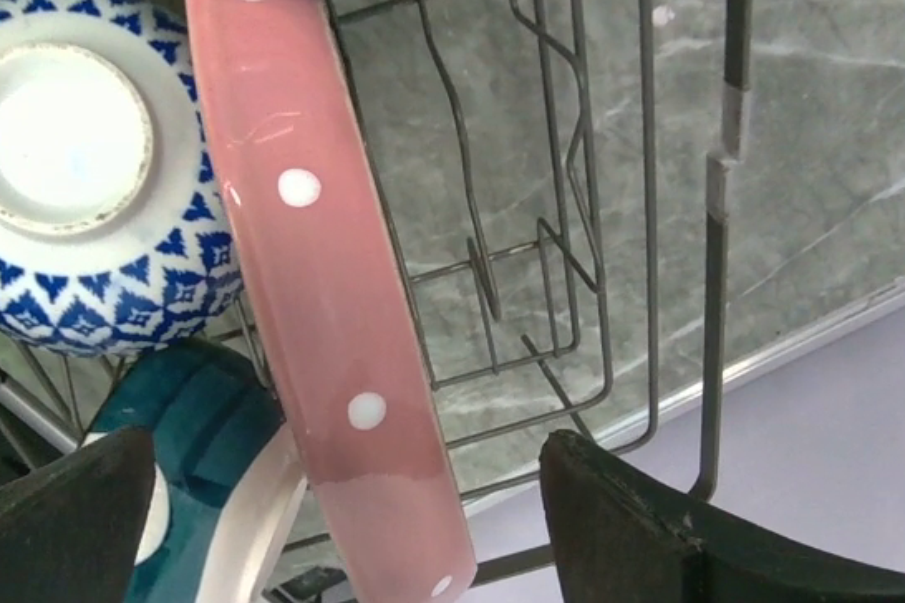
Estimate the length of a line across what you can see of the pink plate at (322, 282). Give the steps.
Real span ≈ 2.7 cm
Edges: (255, 310), (396, 272)
Span in pixels = √((396 - 255)² + (310 - 272)²) = 146 px
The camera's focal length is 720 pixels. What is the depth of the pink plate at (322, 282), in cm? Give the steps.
Distance from the camera = focal length × real span / span in pixels = 720 × 2.7 / 146 = 13.3 cm
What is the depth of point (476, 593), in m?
0.444
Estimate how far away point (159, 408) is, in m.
0.226
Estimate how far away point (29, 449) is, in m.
0.347
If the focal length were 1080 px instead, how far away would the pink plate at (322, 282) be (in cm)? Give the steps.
Distance from the camera = focal length × real span / span in pixels = 1080 × 2.7 / 146 = 20.0 cm
